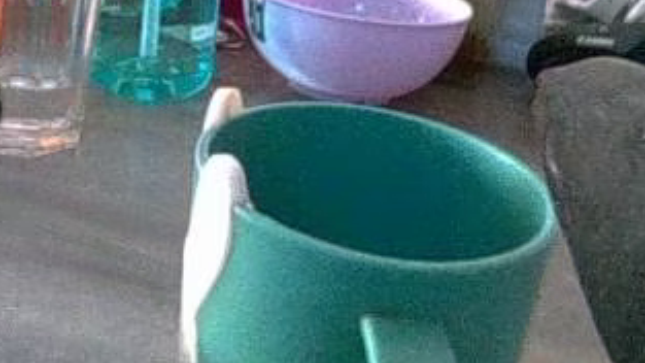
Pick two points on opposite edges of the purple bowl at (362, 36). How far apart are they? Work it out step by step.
True span ≈ 12.2 cm
Opposite edges: (246, 23), (457, 47)
Span in pixels = √((457 - 246)² + (47 - 23)²) = 212 px
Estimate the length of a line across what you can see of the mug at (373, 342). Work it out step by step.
True span ≈ 6.9 cm
Opposite edges: (181, 318), (516, 360)
Span in pixels = √((516 - 181)² + (360 - 318)²) = 338 px
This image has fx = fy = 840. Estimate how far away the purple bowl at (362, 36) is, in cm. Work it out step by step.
Distance = focal length · true span / span in pixels = 840 · 12.2 / 212 = 48.3 cm
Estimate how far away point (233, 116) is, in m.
0.204
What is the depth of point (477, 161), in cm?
20.8
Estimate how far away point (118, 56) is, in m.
0.437
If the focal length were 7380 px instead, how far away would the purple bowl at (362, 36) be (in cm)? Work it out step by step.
Distance = focal length · true span / span in pixels = 7380 · 12.2 / 212 = 424.7 cm
